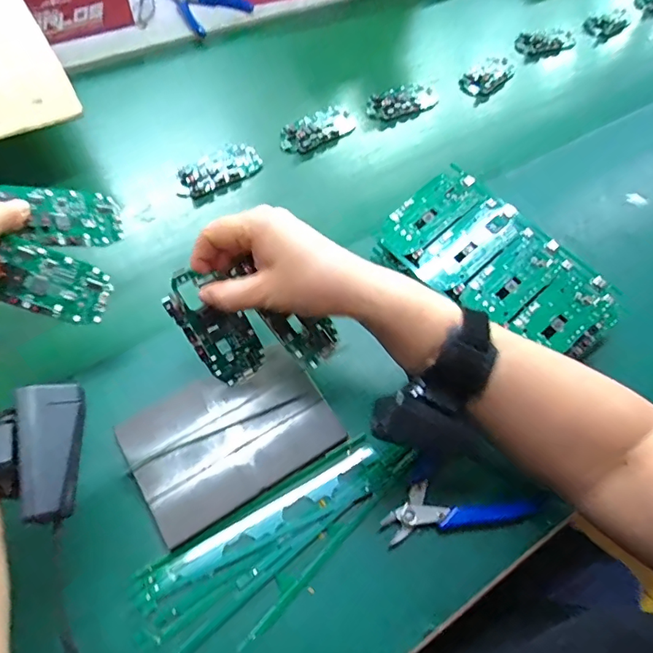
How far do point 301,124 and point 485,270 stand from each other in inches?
11.34

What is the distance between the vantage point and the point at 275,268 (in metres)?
0.311

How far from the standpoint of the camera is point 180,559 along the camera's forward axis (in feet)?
1.088

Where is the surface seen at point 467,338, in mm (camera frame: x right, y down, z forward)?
(90, 8, 309)

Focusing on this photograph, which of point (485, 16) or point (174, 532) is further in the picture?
point (485, 16)

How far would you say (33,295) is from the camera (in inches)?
13.25

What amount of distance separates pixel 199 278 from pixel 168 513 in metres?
0.168

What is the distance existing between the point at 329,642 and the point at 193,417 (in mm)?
181

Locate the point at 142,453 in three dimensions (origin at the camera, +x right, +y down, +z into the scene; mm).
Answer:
(-136, 94, 356)

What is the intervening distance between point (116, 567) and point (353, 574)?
0.160 m

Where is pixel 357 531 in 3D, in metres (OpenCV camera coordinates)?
(0.022, 0.148, 0.350)

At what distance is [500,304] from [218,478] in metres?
0.265

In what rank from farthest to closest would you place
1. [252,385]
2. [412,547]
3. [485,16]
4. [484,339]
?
[485,16] → [252,385] → [412,547] → [484,339]

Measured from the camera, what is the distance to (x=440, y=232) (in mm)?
437

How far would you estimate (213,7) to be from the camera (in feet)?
2.160

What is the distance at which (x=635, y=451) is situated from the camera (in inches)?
11.67

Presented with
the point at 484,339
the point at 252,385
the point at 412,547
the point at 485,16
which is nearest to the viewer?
the point at 484,339

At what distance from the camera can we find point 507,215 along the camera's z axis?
43.9 cm

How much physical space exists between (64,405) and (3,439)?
0.031 m

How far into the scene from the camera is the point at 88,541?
1.070ft

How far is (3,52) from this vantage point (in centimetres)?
44.8

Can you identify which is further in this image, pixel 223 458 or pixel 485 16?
pixel 485 16

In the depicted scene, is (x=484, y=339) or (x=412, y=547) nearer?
(x=484, y=339)
